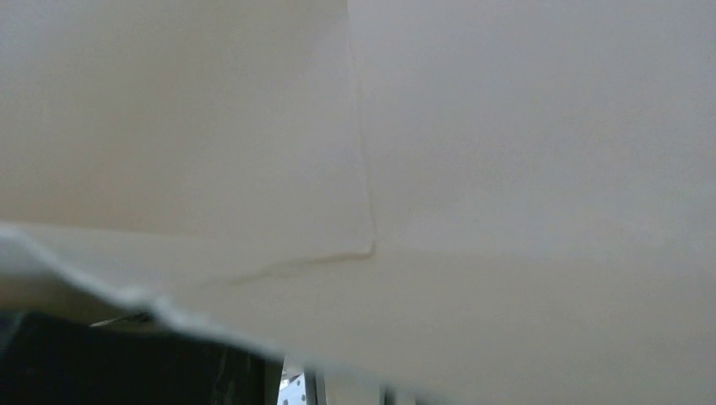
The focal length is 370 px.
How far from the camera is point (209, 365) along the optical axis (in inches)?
2.37

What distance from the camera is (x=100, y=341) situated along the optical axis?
4.0 centimetres

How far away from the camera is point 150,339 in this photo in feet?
0.15

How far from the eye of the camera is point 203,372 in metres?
0.06

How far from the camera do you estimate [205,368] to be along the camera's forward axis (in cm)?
5.8
